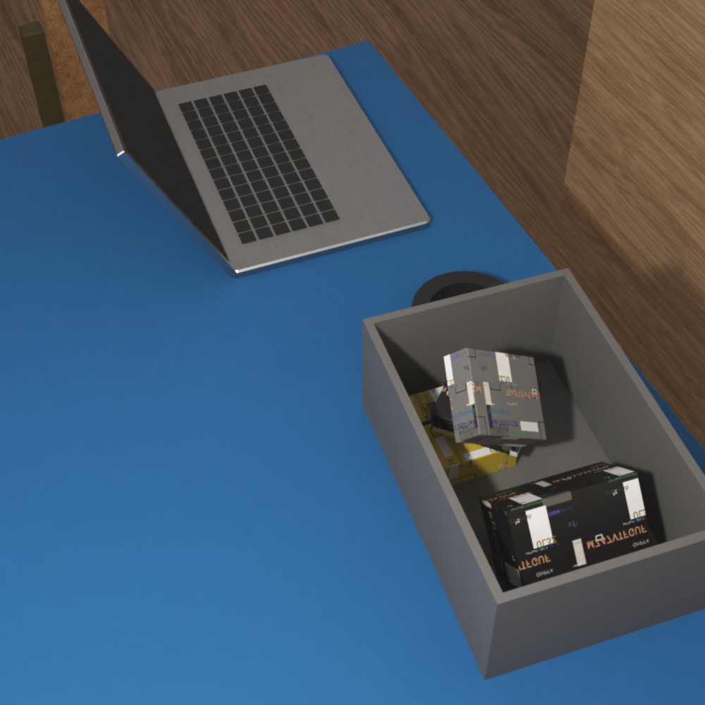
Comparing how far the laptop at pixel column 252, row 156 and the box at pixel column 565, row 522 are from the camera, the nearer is the box.
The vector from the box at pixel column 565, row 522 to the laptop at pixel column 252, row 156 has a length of 2.0 feet.
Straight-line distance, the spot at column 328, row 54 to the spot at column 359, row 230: 1.1 feet.
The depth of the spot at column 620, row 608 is 3.1 feet.
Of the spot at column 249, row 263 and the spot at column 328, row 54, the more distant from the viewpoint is the spot at column 328, row 54.
